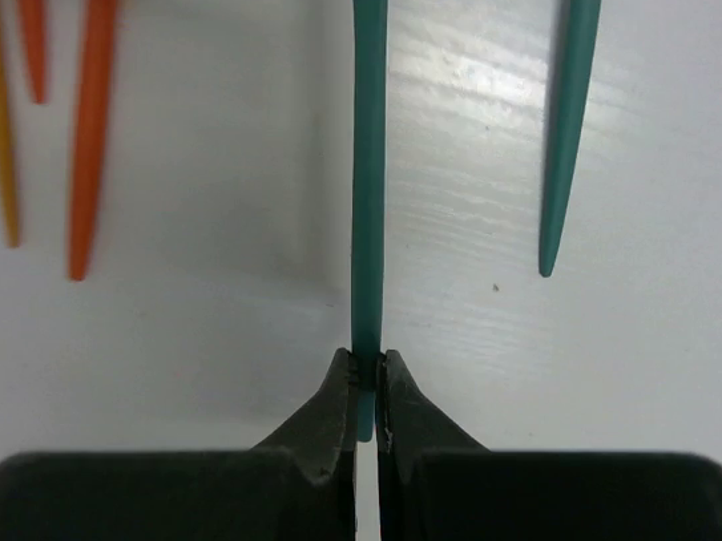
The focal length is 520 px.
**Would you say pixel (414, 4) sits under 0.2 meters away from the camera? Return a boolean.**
True

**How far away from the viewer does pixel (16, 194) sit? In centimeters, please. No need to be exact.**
16 centimeters.

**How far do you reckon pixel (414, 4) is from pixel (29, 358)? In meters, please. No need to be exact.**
0.16 meters.

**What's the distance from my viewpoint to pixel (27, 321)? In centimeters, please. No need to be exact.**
17 centimeters.

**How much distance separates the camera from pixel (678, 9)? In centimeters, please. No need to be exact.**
14 centimeters.

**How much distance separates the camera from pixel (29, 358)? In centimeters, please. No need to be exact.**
18 centimeters.

